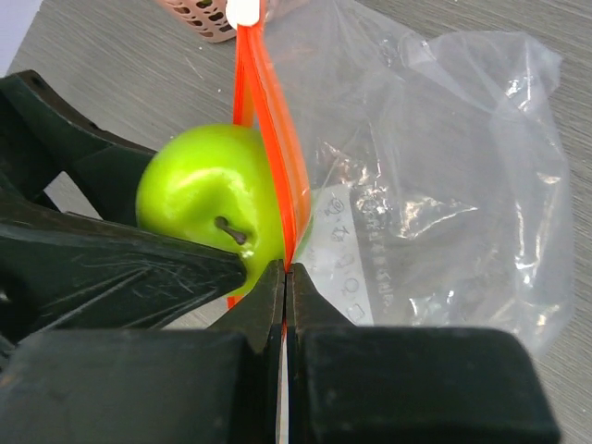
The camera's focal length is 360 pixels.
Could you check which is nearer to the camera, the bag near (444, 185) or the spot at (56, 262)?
The spot at (56, 262) is closer.
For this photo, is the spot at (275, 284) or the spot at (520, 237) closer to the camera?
Pretty sure it's the spot at (275, 284).
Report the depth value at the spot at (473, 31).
Roughly 320 millimetres from the viewpoint.
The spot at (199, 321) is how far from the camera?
Depth: 377 millimetres.
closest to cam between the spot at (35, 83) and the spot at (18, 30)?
Going with the spot at (35, 83).
